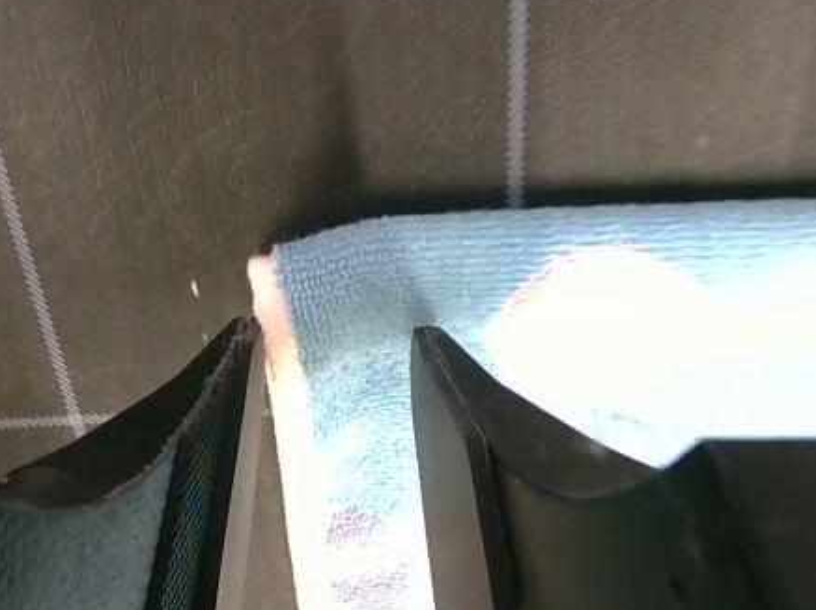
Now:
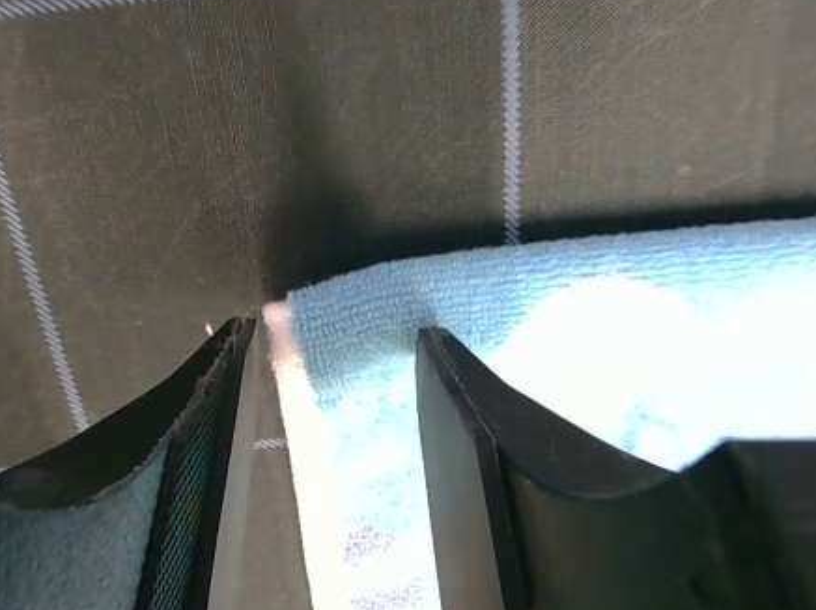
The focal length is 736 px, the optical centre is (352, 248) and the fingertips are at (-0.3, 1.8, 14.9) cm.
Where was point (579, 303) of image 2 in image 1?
[580, 275]
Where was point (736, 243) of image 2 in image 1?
[755, 219]
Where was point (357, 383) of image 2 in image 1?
[345, 342]
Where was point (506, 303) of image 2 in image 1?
[501, 267]
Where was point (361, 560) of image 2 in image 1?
[344, 543]
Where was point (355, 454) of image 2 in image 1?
[342, 426]
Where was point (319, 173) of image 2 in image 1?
[312, 126]
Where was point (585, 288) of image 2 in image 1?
[587, 257]
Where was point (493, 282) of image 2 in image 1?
[488, 245]
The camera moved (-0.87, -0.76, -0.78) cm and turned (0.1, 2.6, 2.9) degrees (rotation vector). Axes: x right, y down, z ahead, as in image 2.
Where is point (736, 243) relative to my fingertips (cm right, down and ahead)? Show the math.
In image 1: (755, 219)
Lens distortion: small
Corrected for the turn = (755, 219) rotated by (-0.1, -2.6, -2.9) degrees = (711, 202)
Parallax in y = 202 - 243 = -41 px
Pixels from centre = 202 - 248 = -46 px
Depth = (focal length · move down - pixels from centre · move ahead) / parallax = (736 · (-0.76) - (-46) · (-0.78)) / (-41) = (-559.36 - 35.88) / (-41) = -595.24 / (-41) = 14.5 cm
Right of the camera = (x - centre x) · depth / focal length = (736 - 352) · 14.5 / 736 = 7.6 cm
Down from the camera = (y - centre y) · depth / focal length = (243 - 248) · 14.5 / 736 = -0.1 cm
Offset = (right, down, depth) - fingertips = (7.6, -0.1, 14.5) - (-0.3, 1.8, 14.9) = (7.9, -1.9, -0.4) cm
Would closing now pinch that exact spot? no
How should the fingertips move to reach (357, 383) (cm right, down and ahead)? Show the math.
In image 1: (345, 342)
Lens distortion: small
Corrected for the turn = (345, 342) rotated by (-0.1, -2.6, -2.9) degrees = (316, 345)
Parallax in x = 316 - 357 = -41 px
Pixels from centre = 316 - 352 = -36 px
Depth = (focal length · move right - pixels from centre · move ahead) / parallax = (736 · (-0.87) - (-36) · (-0.78)) / (-41) = (-640.32 - 28.08) / (-41) = -668.4 / (-41) = 16.3 cm
Right of the camera = (x - centre x) · depth / focal length = (357 - 352) · 16.3 / 736 = 0.1 cm
Down from the camera = (y - centre y) · depth / focal length = (383 - 248) · 16.3 / 736 = 3.0 cm
Offset = (right, down, depth) - fingertips = (0.1, 3.0, 16.3) - (-0.3, 1.8, 14.9) = (0.4, 1.2, 1.4) cm
Would closing now pinch that exact spot? maybe
